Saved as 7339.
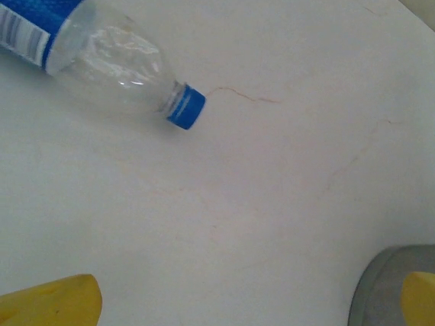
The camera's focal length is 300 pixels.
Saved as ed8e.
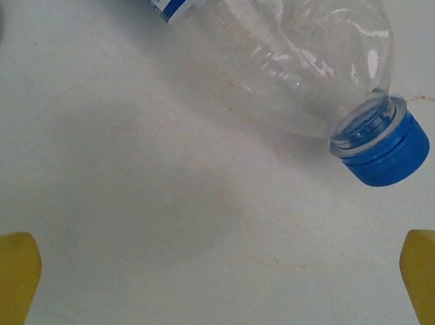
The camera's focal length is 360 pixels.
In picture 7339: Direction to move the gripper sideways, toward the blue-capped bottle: left.
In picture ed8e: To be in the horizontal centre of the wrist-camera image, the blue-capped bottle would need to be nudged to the left.
